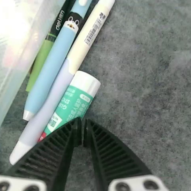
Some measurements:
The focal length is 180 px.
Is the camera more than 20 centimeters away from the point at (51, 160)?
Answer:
no
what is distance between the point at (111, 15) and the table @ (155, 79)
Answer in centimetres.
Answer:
roughly 6.4 centimeters
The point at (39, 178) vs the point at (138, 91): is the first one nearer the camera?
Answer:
yes
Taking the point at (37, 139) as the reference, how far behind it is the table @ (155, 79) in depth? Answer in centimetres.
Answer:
roughly 2.3 centimeters
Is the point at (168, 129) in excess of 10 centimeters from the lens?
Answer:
yes
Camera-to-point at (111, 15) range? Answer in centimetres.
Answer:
roughly 14.7 centimeters
